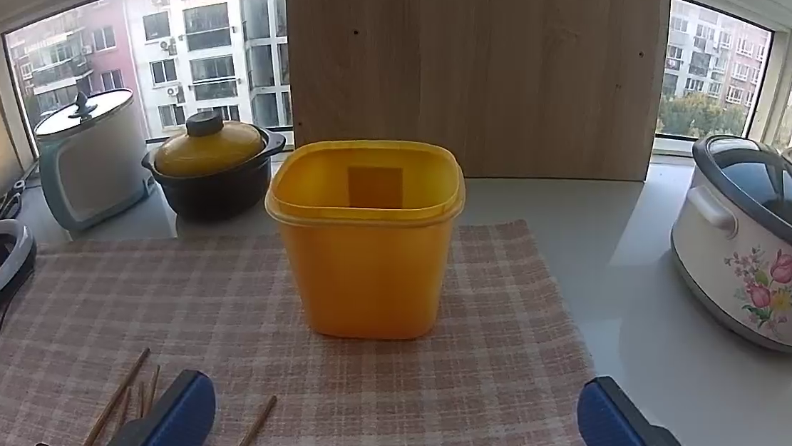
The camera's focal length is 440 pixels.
Input: For a grab at the centre of this view, which way would the grab be too far relative to the yellow-lidded pot @ (212,144), right or left?
Output: Right
Input: If the camera turned away from the yellow-lidded pot @ (212,144) by mistake, from which edge of the view would the yellow-lidded pot @ (212,144) leave, right or left?
Output: Left
Input: Could a hand that only just wraps around the yellow bin @ (363,212) manage to wrap around the wooden board @ (497,28)?
Output: No
Input: If both sat the same distance from one lamp, which of the yellow-lidded pot @ (212,144) or the wooden board @ (497,28) would cast the smaller shadow?
Output: The yellow-lidded pot
